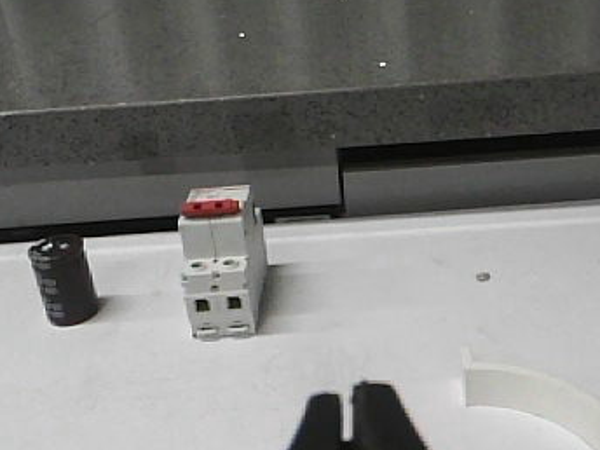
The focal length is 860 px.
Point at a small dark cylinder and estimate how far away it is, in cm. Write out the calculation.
Pixel: (60, 265)
Edges: (52, 238), (78, 323)
Size in pixels = √((78 - 52)² + (323 - 238)²) = 89 px
True size ≈ 5.2 cm
Depth = focal length × true size / size in pixels = 860 × 5.2 / 89 = 50.2 cm
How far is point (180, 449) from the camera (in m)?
0.395
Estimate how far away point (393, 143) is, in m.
0.579
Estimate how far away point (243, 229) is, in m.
0.460
